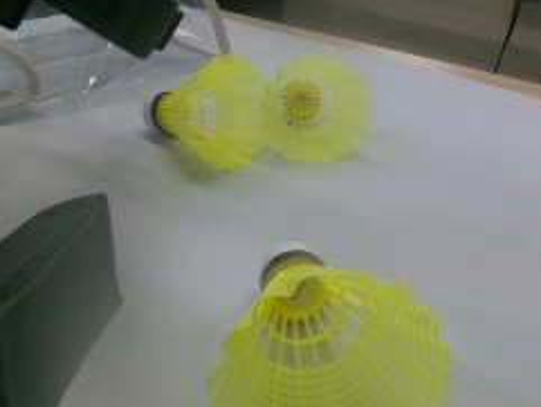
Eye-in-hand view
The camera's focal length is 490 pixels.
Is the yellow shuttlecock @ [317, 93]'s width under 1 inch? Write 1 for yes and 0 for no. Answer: 0
